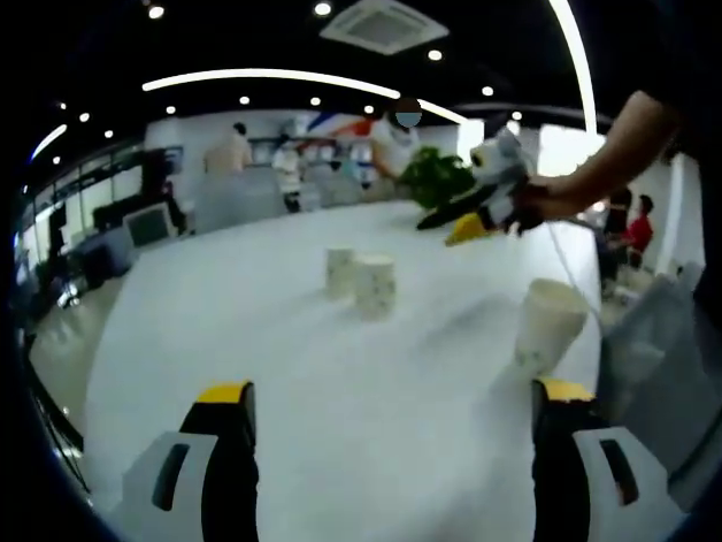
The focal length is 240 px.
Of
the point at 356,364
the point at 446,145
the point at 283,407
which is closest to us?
the point at 283,407

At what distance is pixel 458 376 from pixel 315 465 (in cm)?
17.5

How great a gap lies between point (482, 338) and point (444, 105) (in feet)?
18.074

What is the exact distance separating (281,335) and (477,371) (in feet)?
0.831

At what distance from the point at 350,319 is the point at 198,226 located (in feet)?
3.008

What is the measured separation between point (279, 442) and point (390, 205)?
1358mm

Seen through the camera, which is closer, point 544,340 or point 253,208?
point 544,340

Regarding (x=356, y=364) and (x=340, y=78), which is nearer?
(x=356, y=364)

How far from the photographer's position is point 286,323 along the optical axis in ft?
1.108

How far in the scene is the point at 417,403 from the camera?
210 mm

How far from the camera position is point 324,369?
256 millimetres

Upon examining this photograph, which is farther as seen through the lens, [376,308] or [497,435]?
[376,308]

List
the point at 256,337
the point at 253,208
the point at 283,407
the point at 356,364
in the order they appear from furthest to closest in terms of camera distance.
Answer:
the point at 253,208
the point at 256,337
the point at 356,364
the point at 283,407

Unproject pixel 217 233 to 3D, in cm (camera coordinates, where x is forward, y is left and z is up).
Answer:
(89.8, 60.7, 16.2)

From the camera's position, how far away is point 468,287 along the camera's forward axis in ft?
1.417

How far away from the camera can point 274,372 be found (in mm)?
251

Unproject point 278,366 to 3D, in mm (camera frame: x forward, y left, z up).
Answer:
(259, 98, -109)

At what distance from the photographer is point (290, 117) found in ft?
14.476

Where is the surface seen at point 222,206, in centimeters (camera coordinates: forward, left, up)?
(93.9, 62.2, 28.6)

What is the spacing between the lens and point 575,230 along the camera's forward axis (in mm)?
1094

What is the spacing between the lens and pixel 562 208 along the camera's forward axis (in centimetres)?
24.1

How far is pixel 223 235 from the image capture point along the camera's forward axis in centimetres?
85.7

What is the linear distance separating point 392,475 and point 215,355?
0.834 feet
